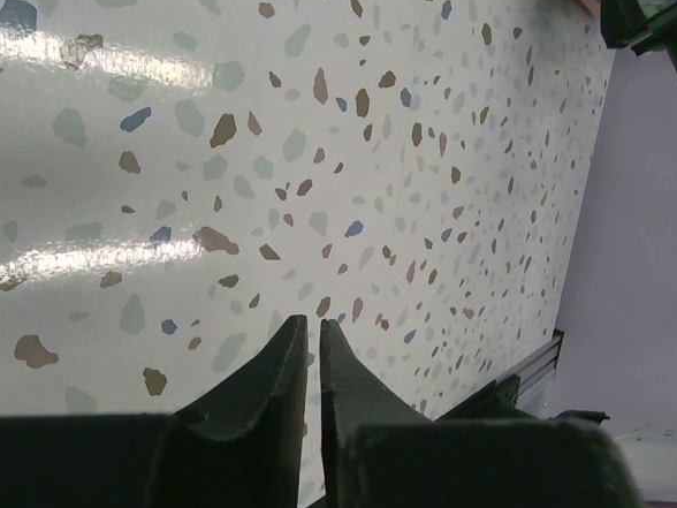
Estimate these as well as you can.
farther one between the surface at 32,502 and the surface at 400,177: The surface at 400,177
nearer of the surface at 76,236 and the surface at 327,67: The surface at 76,236
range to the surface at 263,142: 255 mm
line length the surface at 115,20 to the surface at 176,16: 28 mm
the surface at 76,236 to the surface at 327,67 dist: 173 mm
